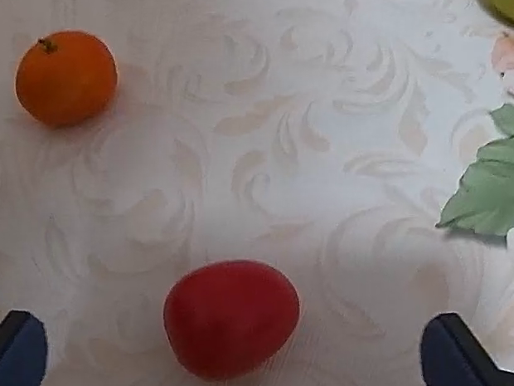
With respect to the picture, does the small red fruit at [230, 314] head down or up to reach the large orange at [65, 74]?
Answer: Up.
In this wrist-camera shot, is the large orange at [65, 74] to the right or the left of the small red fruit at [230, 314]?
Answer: Left.
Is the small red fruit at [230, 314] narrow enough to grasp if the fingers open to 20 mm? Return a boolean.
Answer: False
